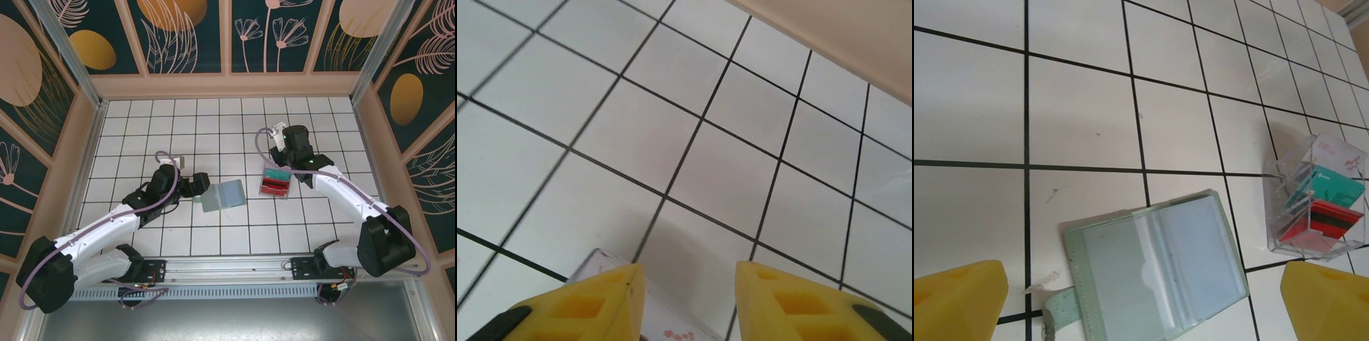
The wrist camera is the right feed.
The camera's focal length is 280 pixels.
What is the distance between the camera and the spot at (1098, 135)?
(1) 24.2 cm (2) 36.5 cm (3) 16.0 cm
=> 1
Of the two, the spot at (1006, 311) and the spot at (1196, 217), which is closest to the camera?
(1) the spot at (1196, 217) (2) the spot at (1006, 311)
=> 2
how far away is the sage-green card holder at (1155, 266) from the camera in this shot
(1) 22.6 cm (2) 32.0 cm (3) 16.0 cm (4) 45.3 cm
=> 1
